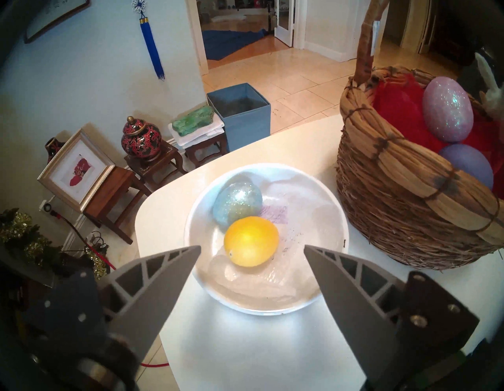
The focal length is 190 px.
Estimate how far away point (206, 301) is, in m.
0.174
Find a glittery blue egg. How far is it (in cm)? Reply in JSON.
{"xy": [237, 201], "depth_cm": 18.0}
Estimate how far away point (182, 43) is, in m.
0.942
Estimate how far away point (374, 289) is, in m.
0.069
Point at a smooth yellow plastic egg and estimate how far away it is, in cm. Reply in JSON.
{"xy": [250, 241], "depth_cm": 15.3}
